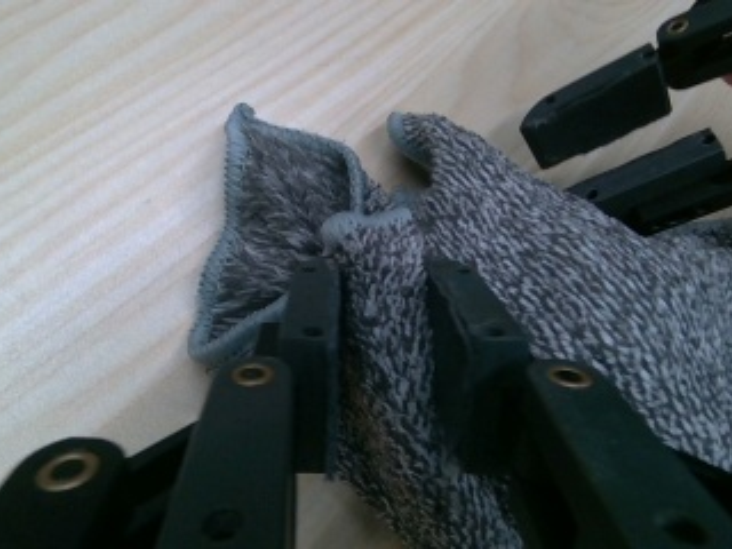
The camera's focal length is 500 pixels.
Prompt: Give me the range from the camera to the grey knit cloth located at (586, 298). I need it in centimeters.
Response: I'd estimate 9.7 cm.

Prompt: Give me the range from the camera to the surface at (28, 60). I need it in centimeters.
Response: I'd estimate 14.8 cm.

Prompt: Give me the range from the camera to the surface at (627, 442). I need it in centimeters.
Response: I'd estimate 5.9 cm.

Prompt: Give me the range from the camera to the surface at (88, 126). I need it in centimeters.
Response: I'd estimate 14.4 cm.

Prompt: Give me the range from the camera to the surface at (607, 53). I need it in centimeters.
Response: I'd estimate 22.6 cm.

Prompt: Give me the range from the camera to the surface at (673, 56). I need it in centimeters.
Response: I'd estimate 14.7 cm.

